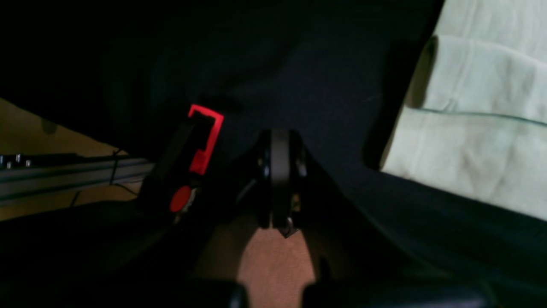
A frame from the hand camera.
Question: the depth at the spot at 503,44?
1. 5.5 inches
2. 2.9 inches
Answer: 1.

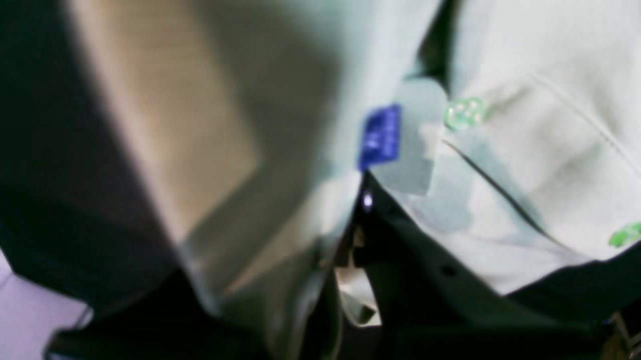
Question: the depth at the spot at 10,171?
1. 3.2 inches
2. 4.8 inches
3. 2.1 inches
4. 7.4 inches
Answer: 4.

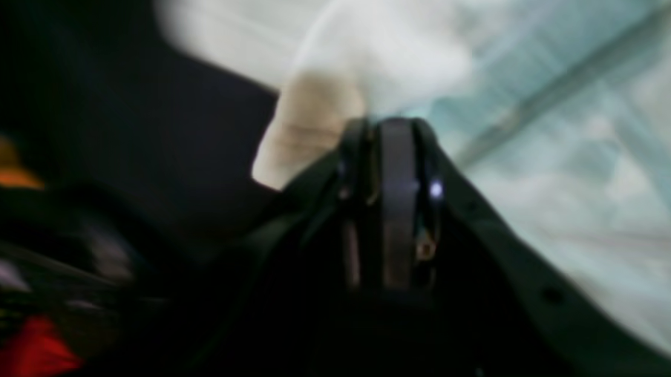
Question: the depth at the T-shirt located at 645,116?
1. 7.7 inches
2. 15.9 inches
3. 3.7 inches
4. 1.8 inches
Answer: 3.

